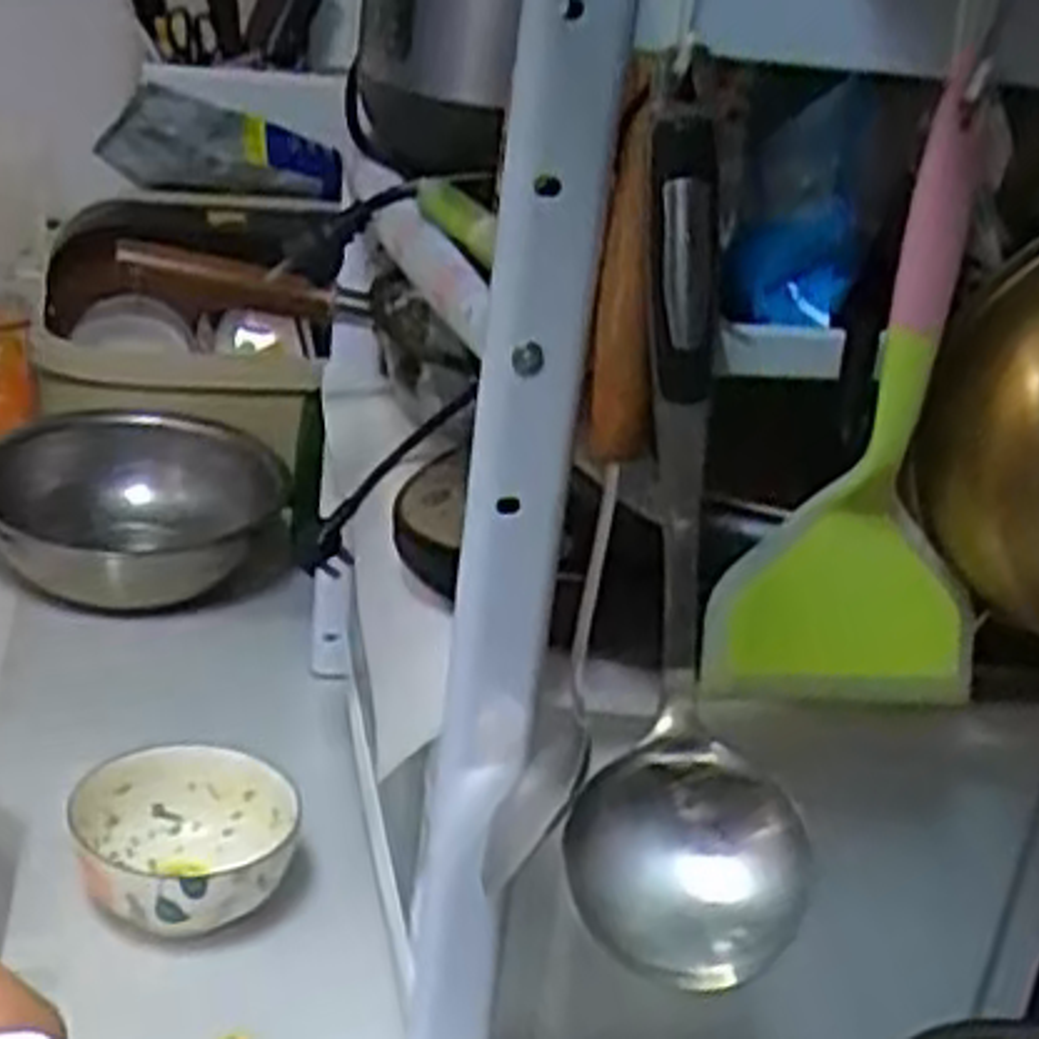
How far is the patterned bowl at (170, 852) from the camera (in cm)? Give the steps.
Edge pixels: (67, 820), (301, 820)
Physical size ≈ 14.2 cm
Size in the image = 301 − 67 = 234 px
Focal length ≈ 1420 px
Distance = focal length × physical size ÷ size in the image = 1420 × 14.2 ÷ 234 = 86.2 cm
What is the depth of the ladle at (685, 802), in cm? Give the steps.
Edge pixels: (655, 81), (773, 963)
Physical size ≈ 32.5 cm
Size in the image = √((773 − 655)² + (963 − 81)²) = 890 px
Distance = focal length × physical size ÷ size in the image = 1420 × 32.5 ÷ 890 = 51.9 cm
